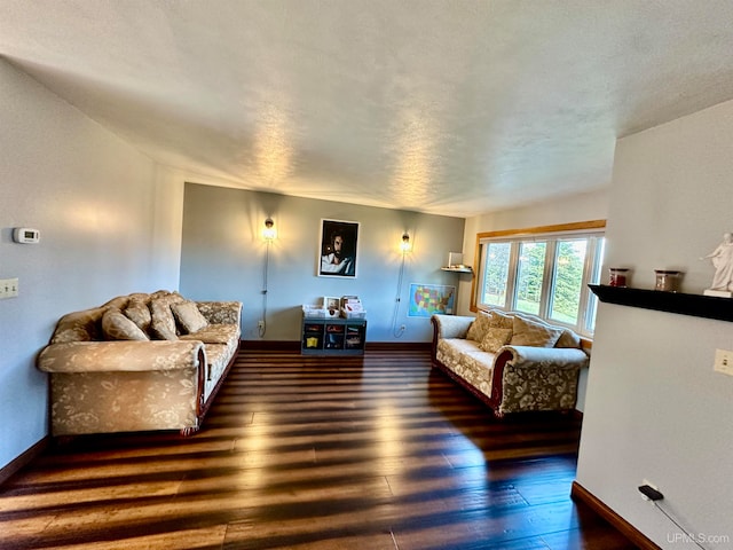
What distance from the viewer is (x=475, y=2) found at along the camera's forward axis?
1.01m

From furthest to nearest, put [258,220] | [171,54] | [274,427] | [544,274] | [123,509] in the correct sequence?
[258,220] → [544,274] → [274,427] → [123,509] → [171,54]

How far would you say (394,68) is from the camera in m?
1.40

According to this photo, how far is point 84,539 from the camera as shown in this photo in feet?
4.89

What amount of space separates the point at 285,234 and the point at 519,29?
404cm

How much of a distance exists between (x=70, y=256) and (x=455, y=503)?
124 inches

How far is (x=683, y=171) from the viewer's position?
5.29ft

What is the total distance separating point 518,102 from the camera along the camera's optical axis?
161 centimetres

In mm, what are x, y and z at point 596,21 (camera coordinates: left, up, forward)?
(-791, 874, 1046)

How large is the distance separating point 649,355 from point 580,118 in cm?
140

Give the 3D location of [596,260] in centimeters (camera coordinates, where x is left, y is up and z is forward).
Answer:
(-242, 15, 320)

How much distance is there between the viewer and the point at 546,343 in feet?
10.6

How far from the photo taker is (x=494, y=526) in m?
1.74

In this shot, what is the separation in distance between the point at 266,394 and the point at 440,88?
307cm

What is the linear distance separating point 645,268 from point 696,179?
1.67 feet

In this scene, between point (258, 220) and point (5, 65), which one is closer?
point (5, 65)

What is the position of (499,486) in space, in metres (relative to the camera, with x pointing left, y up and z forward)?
(-0.91, -1.44, 2.07)

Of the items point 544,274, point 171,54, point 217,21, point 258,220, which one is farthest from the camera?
point 258,220

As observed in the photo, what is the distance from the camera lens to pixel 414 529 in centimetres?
167

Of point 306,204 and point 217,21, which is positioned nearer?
point 217,21

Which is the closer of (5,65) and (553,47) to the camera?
(553,47)

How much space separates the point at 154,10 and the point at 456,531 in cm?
280

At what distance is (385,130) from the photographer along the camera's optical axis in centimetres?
208
